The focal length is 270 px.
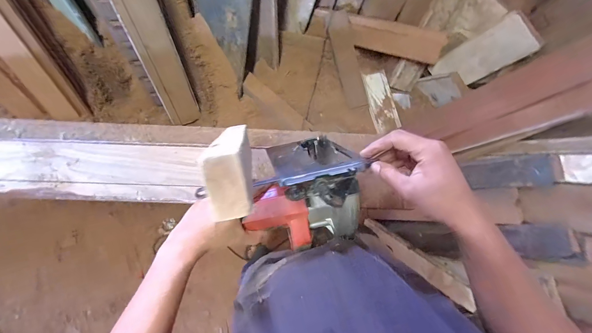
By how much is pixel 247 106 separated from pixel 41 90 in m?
0.834

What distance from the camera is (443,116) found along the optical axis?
1372 mm

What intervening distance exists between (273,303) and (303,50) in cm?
124.0

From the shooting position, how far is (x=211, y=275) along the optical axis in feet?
4.468

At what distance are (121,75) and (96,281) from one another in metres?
1.026

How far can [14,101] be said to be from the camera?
1.101 meters

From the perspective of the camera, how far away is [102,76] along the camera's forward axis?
1263mm

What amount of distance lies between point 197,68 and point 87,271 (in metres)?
1.140

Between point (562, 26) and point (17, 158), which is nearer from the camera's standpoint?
point (17, 158)

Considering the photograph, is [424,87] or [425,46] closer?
[425,46]

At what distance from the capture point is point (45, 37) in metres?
1.070

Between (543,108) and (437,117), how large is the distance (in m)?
0.500

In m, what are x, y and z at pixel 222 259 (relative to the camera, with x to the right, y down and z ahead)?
(-0.381, 0.484, 1.387)

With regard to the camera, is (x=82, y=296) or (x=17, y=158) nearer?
(x=17, y=158)

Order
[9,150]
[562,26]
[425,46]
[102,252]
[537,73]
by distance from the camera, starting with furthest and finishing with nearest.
[102,252]
[425,46]
[537,73]
[562,26]
[9,150]

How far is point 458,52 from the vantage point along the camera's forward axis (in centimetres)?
123.8

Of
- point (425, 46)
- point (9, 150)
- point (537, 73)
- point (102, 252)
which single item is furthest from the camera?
point (102, 252)

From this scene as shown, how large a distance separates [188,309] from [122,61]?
1.240 metres

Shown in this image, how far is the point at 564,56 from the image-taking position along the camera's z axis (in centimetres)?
92.3

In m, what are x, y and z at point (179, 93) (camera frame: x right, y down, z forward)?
(-0.516, -0.321, 1.183)

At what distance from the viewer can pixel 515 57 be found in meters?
1.041

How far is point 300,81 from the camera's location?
1356 mm

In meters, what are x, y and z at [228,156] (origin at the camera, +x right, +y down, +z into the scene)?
(-0.058, -0.009, 0.232)
